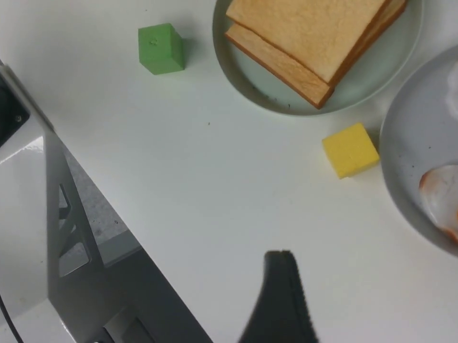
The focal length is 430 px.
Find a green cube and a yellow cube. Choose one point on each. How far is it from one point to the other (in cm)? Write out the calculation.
Green cube: at (161, 54), depth ≈ 41.7 cm
Yellow cube: at (352, 155), depth ≈ 35.3 cm
Gap across the image ≈ 19.2 cm
Depth gap = 41.7 − 35.3 = 6.4 cm
Total distance = √(gap across the image² + depth gap²) = √(19.2² + 6.4²) = 20.2 cm
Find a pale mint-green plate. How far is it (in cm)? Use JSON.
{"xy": [382, 61], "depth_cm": 38.6}
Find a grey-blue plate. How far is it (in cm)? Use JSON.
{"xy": [426, 142], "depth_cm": 36.8}
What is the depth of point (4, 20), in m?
0.526
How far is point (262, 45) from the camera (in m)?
0.405
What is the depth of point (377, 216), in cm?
37.5
